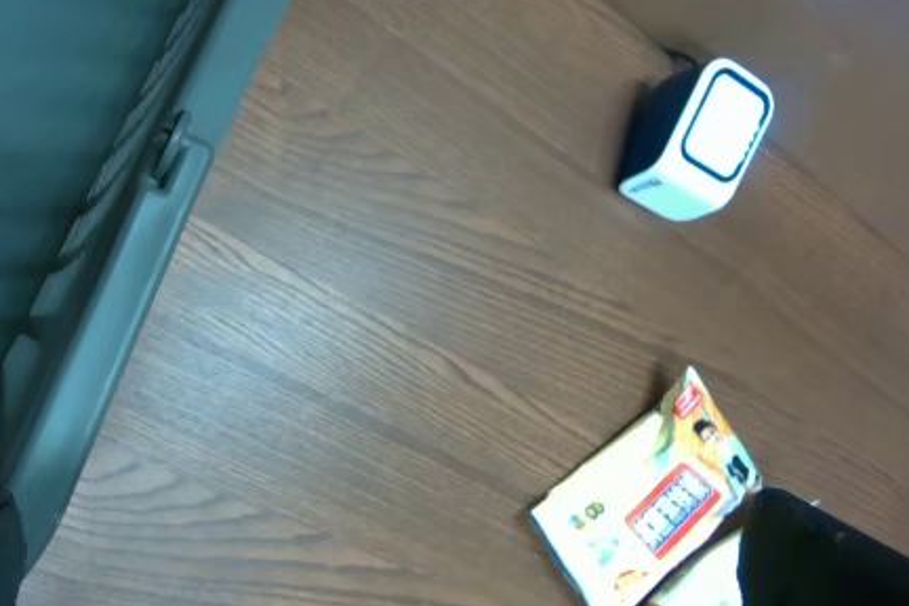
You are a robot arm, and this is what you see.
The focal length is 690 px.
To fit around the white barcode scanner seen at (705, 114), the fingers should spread 104 mm.
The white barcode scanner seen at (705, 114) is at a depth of 575 mm.
